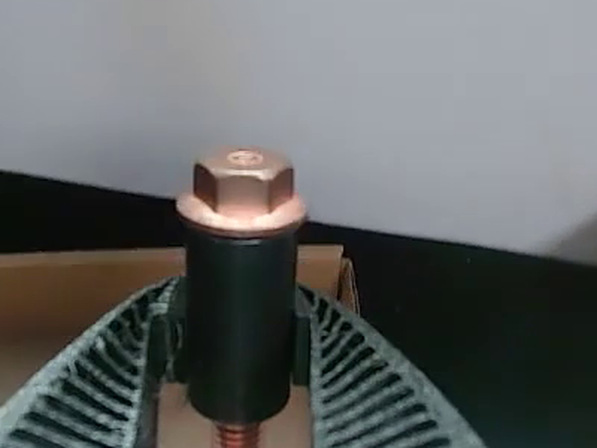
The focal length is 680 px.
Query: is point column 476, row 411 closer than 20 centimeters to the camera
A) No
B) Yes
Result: A
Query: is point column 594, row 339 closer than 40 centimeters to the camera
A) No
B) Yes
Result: B
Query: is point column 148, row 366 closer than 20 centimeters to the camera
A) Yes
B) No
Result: A
